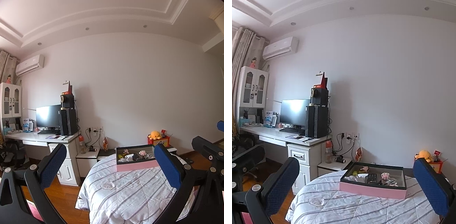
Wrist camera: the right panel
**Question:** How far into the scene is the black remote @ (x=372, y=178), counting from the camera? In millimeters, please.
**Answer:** 581 millimeters

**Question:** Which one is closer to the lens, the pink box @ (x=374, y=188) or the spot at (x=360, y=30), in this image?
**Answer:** the pink box @ (x=374, y=188)

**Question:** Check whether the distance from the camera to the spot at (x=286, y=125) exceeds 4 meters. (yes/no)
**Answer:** no

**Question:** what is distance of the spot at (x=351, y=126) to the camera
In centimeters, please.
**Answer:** 170 centimeters

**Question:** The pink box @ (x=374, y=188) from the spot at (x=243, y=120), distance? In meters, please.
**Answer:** 2.31 meters

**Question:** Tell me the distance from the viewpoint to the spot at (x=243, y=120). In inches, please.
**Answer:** 73 inches

